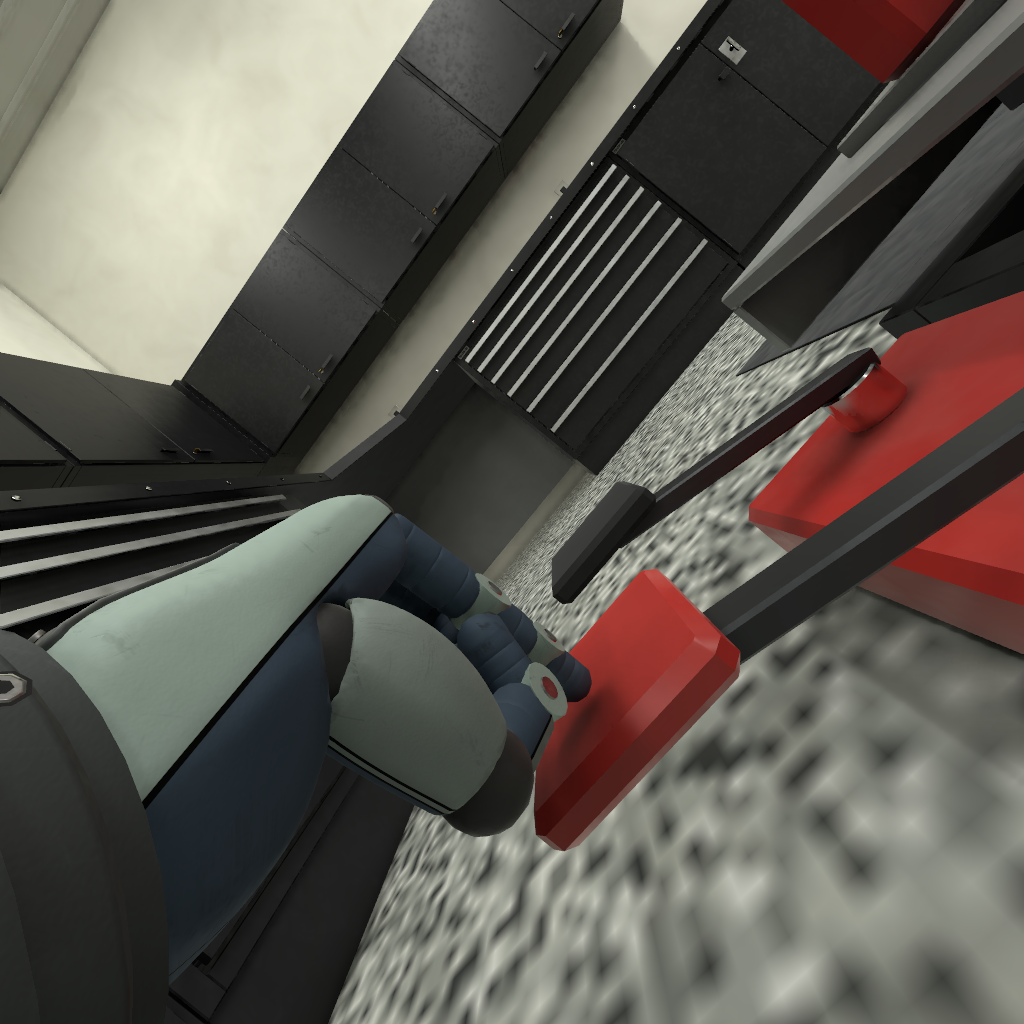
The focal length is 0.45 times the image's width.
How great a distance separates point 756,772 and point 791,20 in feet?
10.131

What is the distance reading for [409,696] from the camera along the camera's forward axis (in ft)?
0.248

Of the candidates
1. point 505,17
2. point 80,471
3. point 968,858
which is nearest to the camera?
point 968,858

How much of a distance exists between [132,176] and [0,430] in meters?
2.554

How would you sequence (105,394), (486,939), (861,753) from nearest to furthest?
1. (861,753)
2. (486,939)
3. (105,394)

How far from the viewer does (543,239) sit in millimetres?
2293

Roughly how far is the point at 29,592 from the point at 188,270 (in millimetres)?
3209

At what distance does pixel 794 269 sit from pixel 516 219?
2869mm

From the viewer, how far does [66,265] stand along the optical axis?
3.220 meters

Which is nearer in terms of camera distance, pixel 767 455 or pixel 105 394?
pixel 767 455

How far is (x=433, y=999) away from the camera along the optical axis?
0.442m

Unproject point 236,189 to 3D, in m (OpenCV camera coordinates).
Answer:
(-1.737, -2.033, 3.078)

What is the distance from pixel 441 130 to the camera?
8.557ft

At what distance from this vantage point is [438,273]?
9.953 ft

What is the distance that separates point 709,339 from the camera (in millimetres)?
2297

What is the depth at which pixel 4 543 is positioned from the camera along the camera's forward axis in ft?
2.659

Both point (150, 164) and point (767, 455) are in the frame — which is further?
point (150, 164)

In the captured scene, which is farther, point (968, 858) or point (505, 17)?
point (505, 17)

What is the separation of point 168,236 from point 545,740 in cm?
418.2

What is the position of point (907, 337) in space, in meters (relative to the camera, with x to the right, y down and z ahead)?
(0.297, -0.131, 0.367)

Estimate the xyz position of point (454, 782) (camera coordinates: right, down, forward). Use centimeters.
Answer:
(-0.9, 4.4, 8.0)

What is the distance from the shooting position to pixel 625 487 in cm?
33.8

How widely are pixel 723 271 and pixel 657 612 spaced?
2567mm
